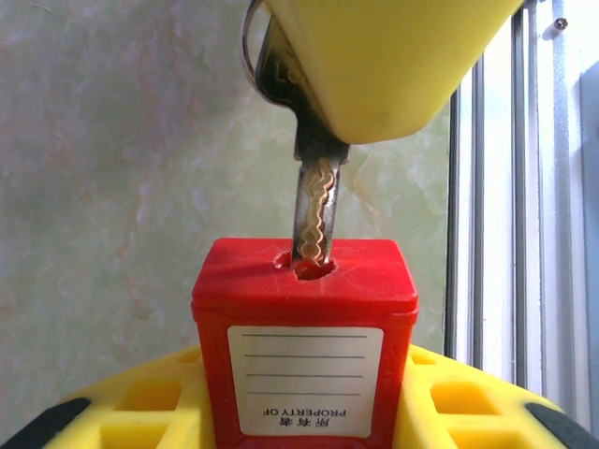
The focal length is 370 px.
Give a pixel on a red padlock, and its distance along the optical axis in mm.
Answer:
(304,375), 66 mm

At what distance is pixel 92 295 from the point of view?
316 millimetres

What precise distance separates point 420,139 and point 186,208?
202mm

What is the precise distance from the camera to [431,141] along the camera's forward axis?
29.3cm

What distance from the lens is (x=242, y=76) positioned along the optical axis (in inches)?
12.82

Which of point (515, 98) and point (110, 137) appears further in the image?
point (110, 137)

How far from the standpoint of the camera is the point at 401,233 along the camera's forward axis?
0.937 feet

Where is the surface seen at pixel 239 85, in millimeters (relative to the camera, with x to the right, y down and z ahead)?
(-54, -123, 325)

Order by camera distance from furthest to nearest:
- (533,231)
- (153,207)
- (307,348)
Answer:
(153,207) > (533,231) > (307,348)

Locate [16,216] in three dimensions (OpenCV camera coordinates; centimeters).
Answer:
(-26.4, -0.7, 33.9)

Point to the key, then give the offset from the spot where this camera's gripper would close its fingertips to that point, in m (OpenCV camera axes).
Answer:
(317, 211), offset (0.002, -0.032, -0.031)

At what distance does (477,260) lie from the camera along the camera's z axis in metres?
0.28

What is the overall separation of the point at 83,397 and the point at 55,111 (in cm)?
37.5

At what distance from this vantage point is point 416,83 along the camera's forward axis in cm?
5.1

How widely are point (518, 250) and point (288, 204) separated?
17.9 cm

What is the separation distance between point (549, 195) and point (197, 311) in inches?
11.74

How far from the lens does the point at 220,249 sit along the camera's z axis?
0.07 meters

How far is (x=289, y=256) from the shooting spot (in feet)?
0.24
